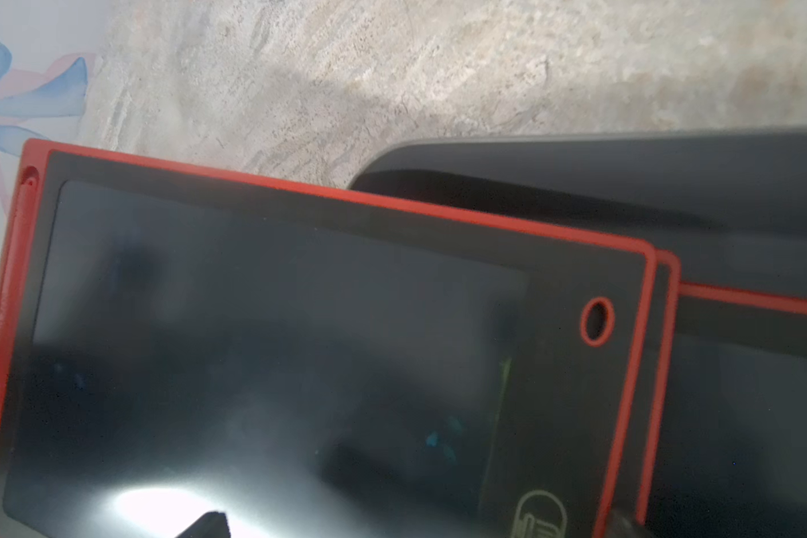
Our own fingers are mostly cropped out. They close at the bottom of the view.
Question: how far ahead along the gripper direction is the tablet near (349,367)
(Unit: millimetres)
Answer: About 23 mm.

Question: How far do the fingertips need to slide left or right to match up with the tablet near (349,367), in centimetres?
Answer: Left: 1.9 cm.

